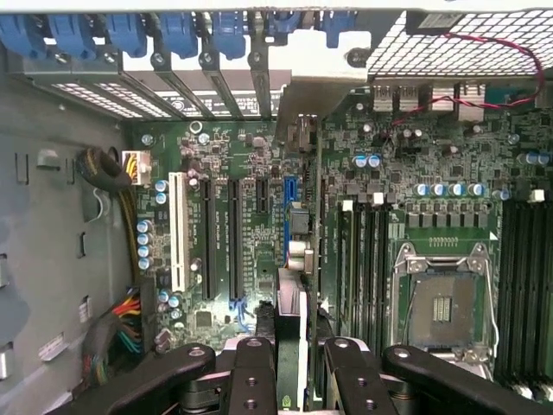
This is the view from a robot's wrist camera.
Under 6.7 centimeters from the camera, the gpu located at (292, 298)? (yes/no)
no
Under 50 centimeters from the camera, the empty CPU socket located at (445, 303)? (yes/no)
yes
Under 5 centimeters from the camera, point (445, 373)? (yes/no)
no
